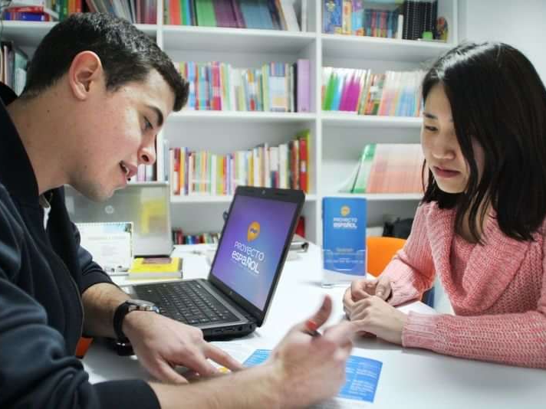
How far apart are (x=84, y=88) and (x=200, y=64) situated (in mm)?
1864

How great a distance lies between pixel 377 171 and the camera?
271 centimetres

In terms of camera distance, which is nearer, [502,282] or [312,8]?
[502,282]

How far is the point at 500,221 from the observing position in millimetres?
929

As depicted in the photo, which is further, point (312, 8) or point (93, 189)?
point (312, 8)

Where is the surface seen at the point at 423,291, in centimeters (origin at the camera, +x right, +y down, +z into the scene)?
(45, 26, 127)

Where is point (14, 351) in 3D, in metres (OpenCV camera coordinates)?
(-0.26, 0.15, 0.43)

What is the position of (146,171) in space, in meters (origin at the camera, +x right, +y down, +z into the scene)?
(-0.68, -0.18, 2.28)

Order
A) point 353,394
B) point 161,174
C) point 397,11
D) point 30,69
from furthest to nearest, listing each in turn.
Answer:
1. point 397,11
2. point 161,174
3. point 30,69
4. point 353,394

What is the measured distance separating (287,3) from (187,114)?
3.01 feet

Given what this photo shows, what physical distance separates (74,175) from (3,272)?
1.18 feet

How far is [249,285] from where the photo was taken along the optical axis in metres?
1.01

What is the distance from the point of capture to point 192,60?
2.72 metres

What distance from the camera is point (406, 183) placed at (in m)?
2.74

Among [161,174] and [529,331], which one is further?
[161,174]

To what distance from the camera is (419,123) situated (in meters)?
2.73

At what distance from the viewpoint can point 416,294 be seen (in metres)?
1.19

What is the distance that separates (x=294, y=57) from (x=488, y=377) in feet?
8.17

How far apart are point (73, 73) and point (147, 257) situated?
3.86 ft

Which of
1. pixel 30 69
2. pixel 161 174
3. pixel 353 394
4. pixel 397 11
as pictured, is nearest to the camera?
pixel 353 394

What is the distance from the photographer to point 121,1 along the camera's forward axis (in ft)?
7.76

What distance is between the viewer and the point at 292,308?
112 centimetres

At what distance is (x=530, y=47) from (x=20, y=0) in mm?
3181
